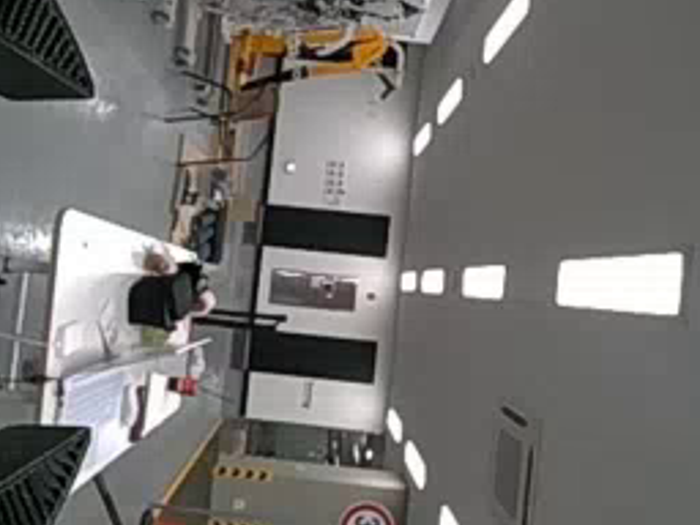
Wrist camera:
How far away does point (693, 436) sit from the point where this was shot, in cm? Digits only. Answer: 241.2
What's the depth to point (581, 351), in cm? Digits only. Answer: 340.7
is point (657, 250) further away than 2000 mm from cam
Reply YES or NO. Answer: YES
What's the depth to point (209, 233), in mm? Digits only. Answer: 5337
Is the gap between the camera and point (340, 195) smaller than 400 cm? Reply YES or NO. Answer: NO
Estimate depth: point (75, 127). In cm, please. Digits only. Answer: 277.3
